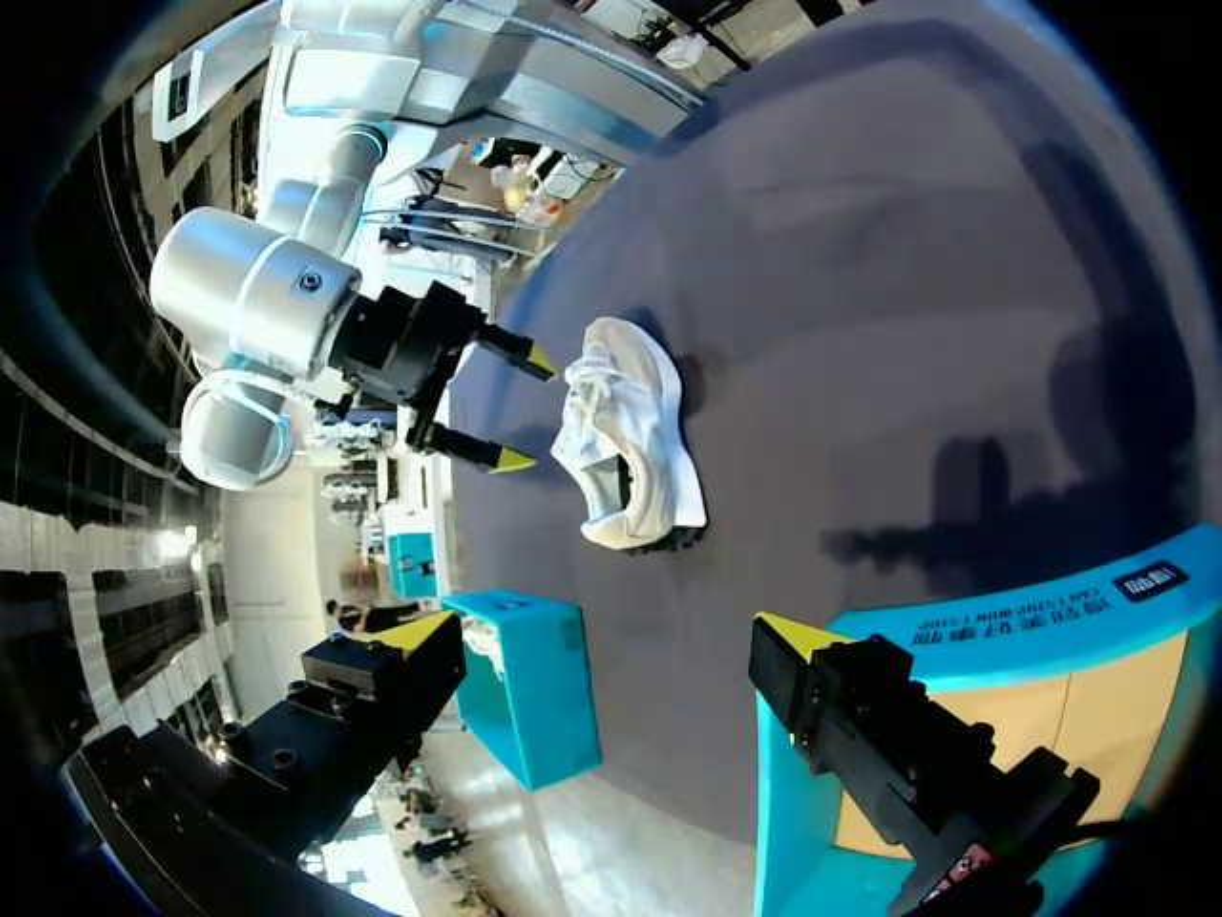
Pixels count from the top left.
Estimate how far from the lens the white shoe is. 38.2cm.
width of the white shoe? 14.5cm.
